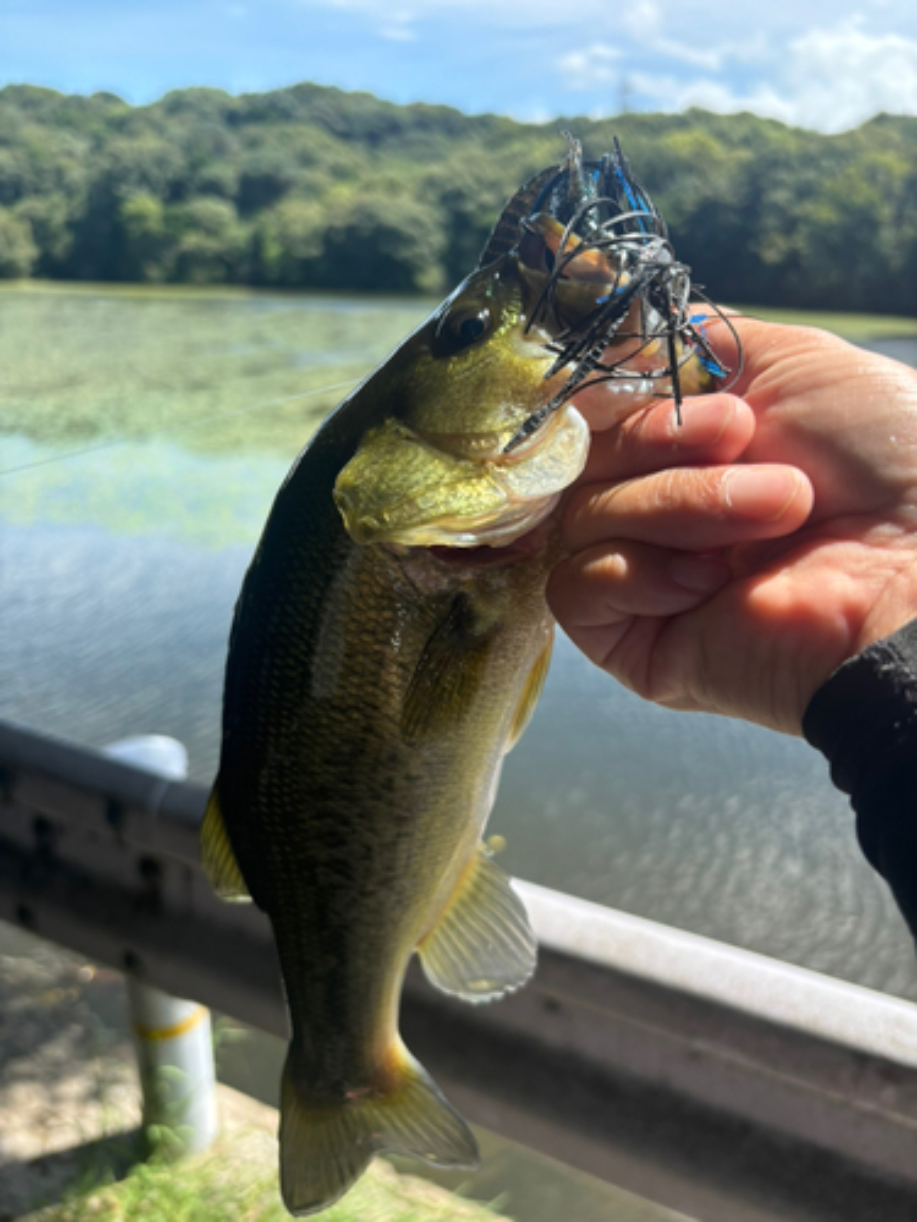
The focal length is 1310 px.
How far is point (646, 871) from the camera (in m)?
1.896
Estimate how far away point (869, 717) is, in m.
1.035
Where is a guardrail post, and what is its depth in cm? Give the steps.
Location: (169, 1017)
Endpoints: (150, 734), (179, 1149)
Apparent span = sqrt((179 - 150)^2 + (1149 - 734)^2) = 416 px
Actual span ≈ 60.0 cm
Distance from the camera = focal length * actual span / apparent span = 1310 * 60.0 / 416 = 188.9 cm
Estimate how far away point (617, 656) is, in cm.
128.9
